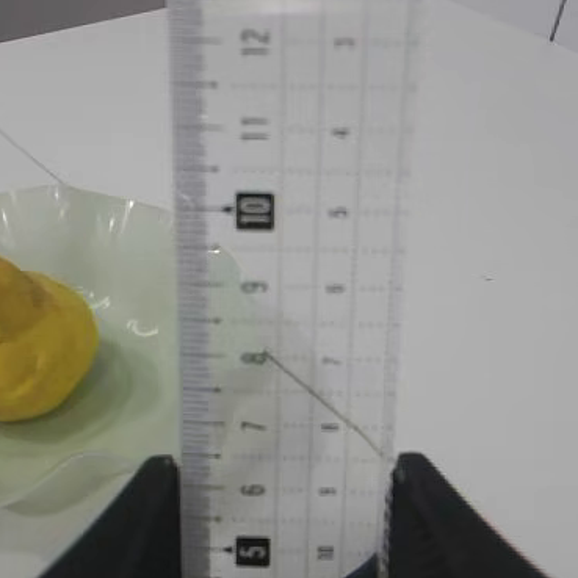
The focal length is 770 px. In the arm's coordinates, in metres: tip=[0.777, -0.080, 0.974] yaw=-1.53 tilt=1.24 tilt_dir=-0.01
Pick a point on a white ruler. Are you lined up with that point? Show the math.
White ruler: pixel (292, 75)
Where the gripper would land, going straight down: (279, 477)
Gap right in the image ≈ -0.005 m
Gap up in the image ≈ 0.026 m
Image right, in the arm's axes = (cos(yaw), sin(yaw)) = (cos(-1.53), sin(-1.53)) = (0.041, -0.999)
Image up, in the arm's axes = (-sin(yaw), cos(yaw)) = (0.999, 0.041)
Move = gap right · image right + gap up · image up = -0.005 · (0.041, -0.999) + 0.026 · (0.999, 0.041) = (0.026, 0.006) m
Goal = tip + move = (0.777, -0.080) + (0.026, 0.006) = (0.803, -0.074) m
Length of the move = √(0.026² + 0.006²) = 0.027 m
Lined up (within 0.02 m)? 0.027 ≥ 0.02, so no
